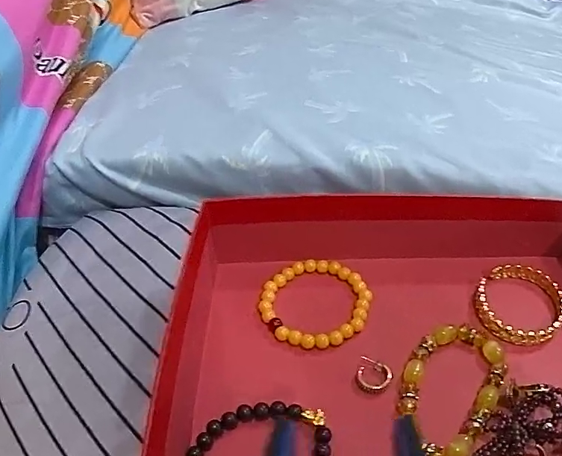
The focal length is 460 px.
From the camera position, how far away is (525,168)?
0.306 meters

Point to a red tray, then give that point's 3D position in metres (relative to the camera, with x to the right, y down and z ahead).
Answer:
(172, 361), at (-0.048, 0.055, 0.187)

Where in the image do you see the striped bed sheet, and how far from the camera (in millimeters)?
(45, 361), 242 millimeters

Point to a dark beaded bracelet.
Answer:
(263, 454)

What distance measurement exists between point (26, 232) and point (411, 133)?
0.331 m

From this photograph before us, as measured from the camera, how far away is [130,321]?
0.858 feet

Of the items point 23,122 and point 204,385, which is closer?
point 204,385

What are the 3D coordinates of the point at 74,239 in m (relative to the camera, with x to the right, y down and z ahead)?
(-0.160, 0.004, 0.330)

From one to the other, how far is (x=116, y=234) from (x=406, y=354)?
0.223 meters

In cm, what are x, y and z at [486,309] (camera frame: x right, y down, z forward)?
(11.3, 4.3, 23.3)

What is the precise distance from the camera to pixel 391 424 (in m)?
0.194

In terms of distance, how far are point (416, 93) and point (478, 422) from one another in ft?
1.028

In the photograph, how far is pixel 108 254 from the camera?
31.1 centimetres

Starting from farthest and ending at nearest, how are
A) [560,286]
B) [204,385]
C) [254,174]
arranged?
[254,174]
[560,286]
[204,385]

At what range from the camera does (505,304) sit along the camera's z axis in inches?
9.63

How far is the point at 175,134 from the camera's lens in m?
0.363

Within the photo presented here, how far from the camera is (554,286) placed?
0.242m

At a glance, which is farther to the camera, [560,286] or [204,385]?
[560,286]

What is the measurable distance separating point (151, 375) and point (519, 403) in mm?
188

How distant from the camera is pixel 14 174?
0.321 m
